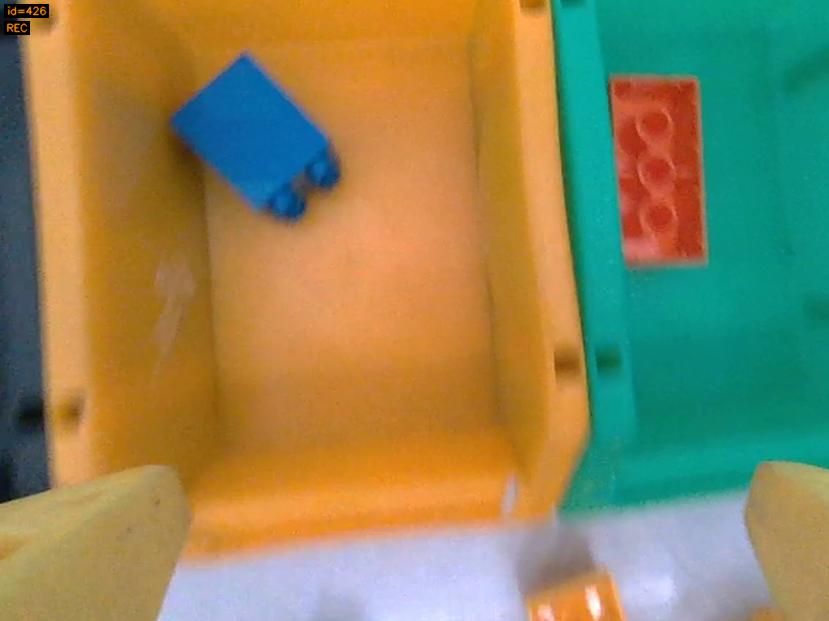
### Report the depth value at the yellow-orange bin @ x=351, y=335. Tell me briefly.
About 20.7 cm from the camera.

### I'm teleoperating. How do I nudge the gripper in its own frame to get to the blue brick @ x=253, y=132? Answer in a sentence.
Move 6.3 cm to the left, 3.6 cm up and 10.8 cm forward.

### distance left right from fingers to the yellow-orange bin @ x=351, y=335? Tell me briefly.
From here, 3.9 cm to the left.

